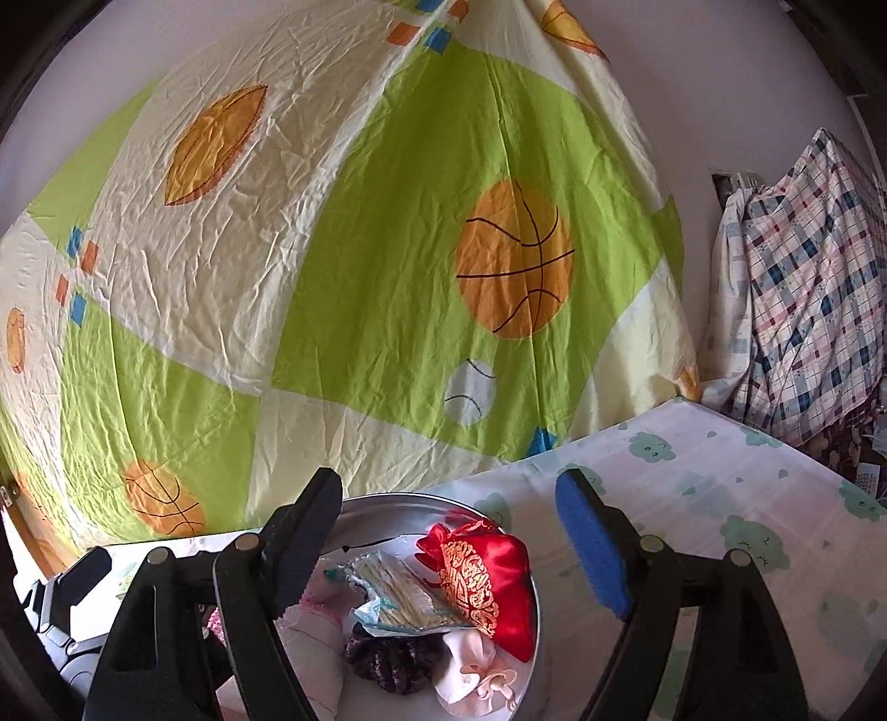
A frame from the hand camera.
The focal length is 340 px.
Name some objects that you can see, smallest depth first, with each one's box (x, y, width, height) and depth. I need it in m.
- dark purple scrunchie: [345, 623, 99, 72], 0.144 m
- red satin pouch: [416, 520, 119, 142], 0.166 m
- pink cloth: [207, 562, 145, 159], 0.166 m
- clear plastic packet: [325, 551, 147, 86], 0.167 m
- round metal bowl: [324, 492, 223, 229], 0.286 m

